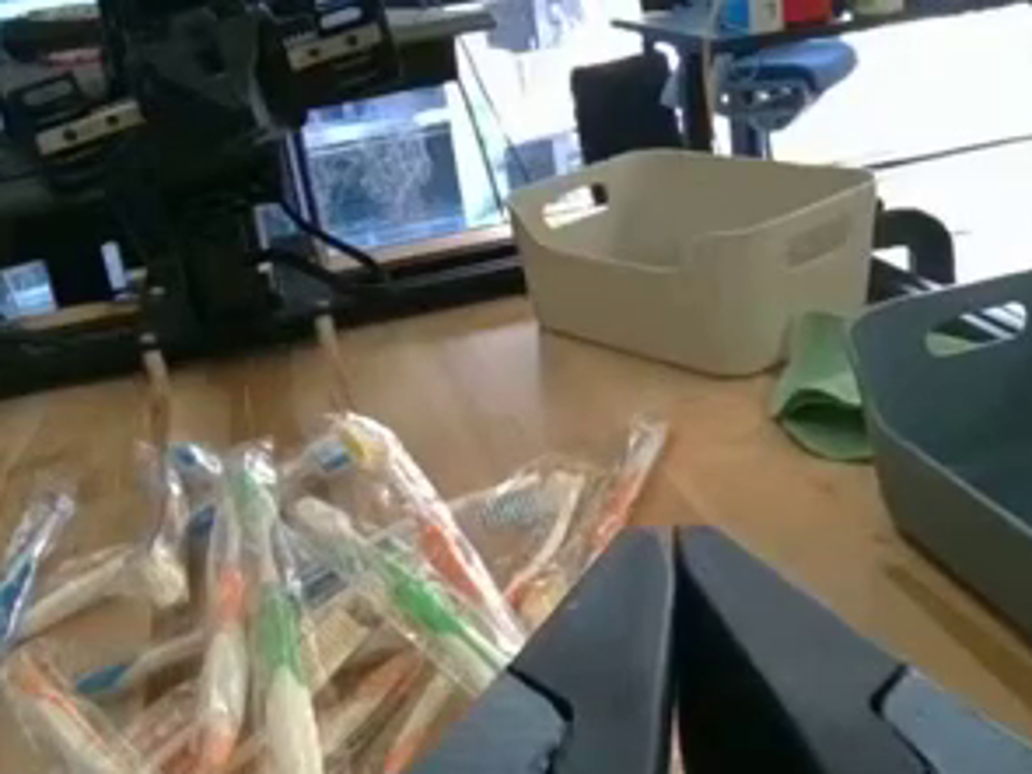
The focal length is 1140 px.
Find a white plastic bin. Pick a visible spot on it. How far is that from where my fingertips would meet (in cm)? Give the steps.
Where the fingertips would meet: pixel (683, 566), depth ~ 10.9 cm
White plastic bin: pixel (718, 246), depth ~ 56.4 cm
Forward = object depth - fingertip depth = 56.4 - 10.9 = 45.5 cm
Right of the fingertips ~ 6.2 cm
Down from the fingertips ~ -8.1 cm
Total distance = sqrt(forward**2 + right**2 + down**2) = sqrt(45.5**2 + 6.2**2 + (-8.1)**2) = 46.6 cm
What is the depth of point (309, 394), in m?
0.646
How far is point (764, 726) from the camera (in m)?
0.071
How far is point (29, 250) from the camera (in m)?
0.977
